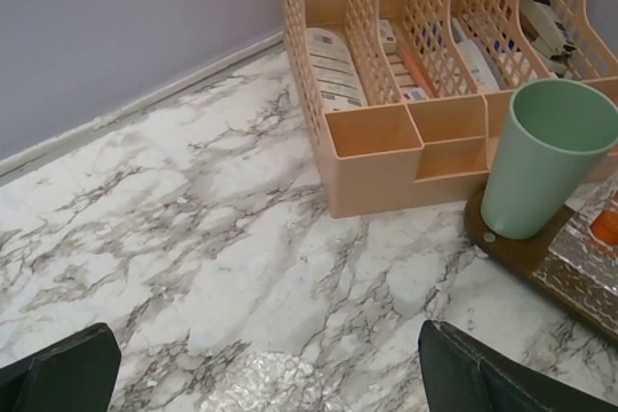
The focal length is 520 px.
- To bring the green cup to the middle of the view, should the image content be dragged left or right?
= left
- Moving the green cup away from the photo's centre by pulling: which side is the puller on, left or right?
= right
